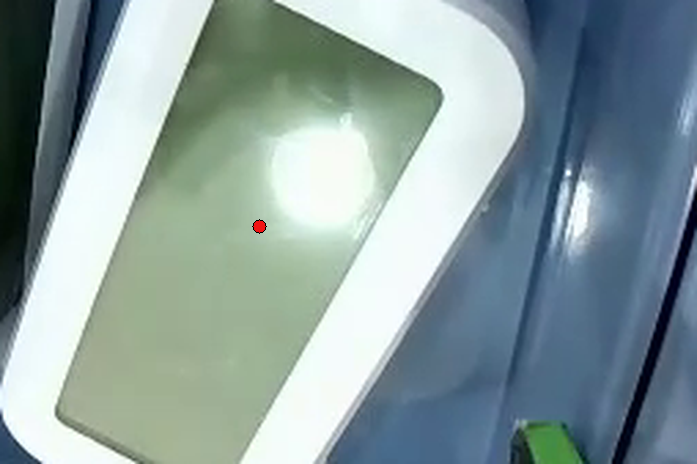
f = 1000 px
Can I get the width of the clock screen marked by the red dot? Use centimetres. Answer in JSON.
{"value_cm": 4}
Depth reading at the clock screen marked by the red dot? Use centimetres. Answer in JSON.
{"value_cm": 18}
